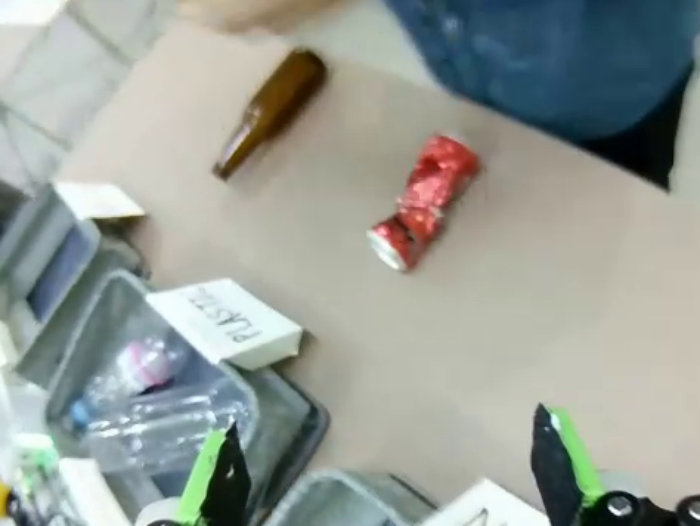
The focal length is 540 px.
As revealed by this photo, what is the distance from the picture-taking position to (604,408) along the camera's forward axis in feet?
1.246

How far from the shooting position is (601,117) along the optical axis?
488mm

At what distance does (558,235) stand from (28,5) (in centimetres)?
220.6

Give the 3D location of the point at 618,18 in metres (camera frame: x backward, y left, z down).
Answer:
(-0.370, -0.215, -0.204)

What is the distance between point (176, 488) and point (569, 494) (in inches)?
19.63

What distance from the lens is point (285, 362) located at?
52.8cm

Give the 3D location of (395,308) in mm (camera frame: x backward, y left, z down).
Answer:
(-501, -42, 42)

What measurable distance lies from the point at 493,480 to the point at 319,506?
14.1cm

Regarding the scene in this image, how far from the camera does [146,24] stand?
235.8 cm

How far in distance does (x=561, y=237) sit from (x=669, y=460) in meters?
0.215

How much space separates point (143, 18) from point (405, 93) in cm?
230.3

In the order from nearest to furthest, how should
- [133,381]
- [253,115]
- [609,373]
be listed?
[609,373]
[133,381]
[253,115]

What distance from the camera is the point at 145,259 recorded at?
0.692m

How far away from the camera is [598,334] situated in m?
0.406

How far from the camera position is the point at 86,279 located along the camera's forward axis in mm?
603

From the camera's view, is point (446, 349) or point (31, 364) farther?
point (31, 364)

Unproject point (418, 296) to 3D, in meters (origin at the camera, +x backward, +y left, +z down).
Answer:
(-0.494, -0.064, 0.030)

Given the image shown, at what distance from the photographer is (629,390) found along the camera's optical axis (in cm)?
37.6

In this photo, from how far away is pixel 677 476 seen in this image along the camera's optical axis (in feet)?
1.086

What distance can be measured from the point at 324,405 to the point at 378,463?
7.9 centimetres

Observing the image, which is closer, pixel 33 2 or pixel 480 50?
pixel 480 50

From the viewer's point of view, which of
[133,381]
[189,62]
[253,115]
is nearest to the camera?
[133,381]
